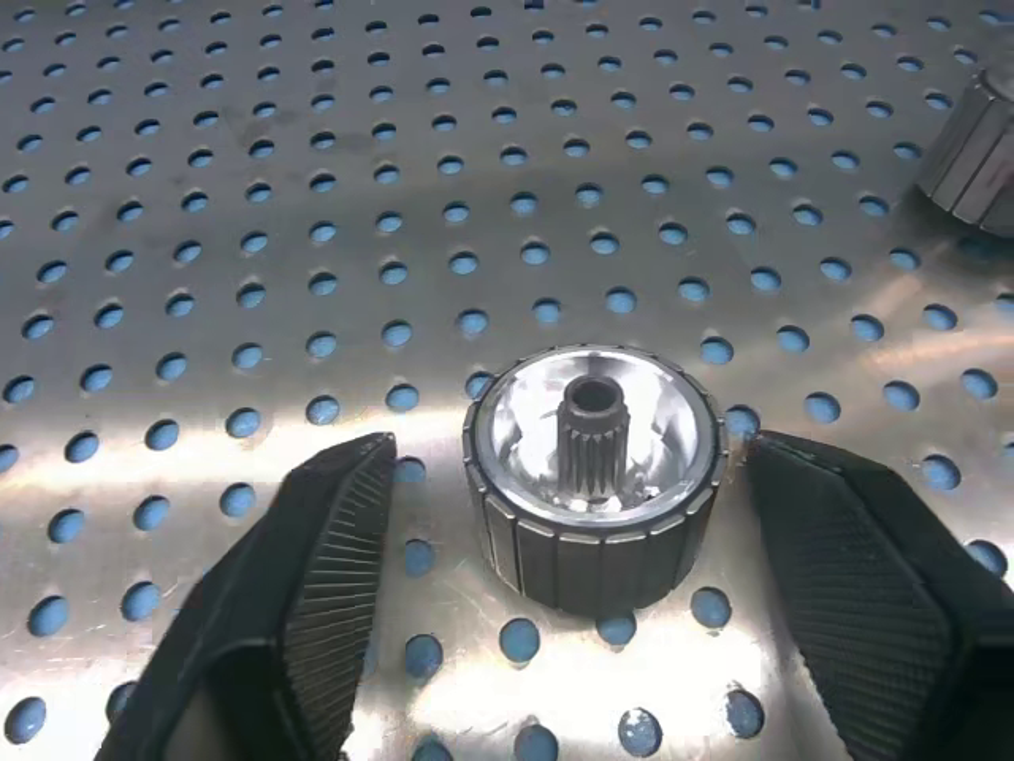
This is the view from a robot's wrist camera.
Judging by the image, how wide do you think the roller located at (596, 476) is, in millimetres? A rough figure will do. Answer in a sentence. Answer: The width across the roller located at (596, 476) works out to 37 millimeters.
